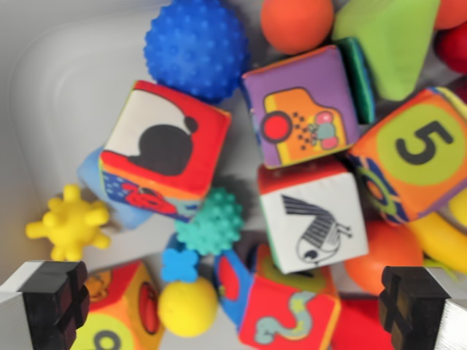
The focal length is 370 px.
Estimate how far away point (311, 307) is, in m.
0.34
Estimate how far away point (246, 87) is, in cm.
28.6
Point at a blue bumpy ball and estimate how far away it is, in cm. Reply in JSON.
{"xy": [197, 55], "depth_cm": 27.5}
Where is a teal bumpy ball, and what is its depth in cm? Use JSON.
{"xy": [211, 232], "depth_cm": 33.6}
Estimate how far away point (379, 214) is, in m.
0.35
